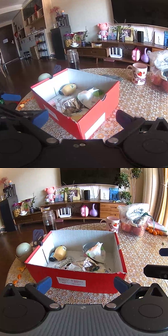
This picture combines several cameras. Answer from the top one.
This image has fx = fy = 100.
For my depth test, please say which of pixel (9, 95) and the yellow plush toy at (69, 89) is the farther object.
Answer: The yellow plush toy at (69, 89)
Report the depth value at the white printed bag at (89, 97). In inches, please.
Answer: 13.2 in
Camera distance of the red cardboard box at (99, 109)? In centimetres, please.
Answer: 27.4 cm
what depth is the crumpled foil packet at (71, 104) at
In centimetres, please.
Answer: 32.6 cm
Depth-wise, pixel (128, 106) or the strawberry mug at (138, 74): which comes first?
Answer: Pixel (128, 106)
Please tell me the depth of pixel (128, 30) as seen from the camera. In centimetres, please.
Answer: 166.0 cm
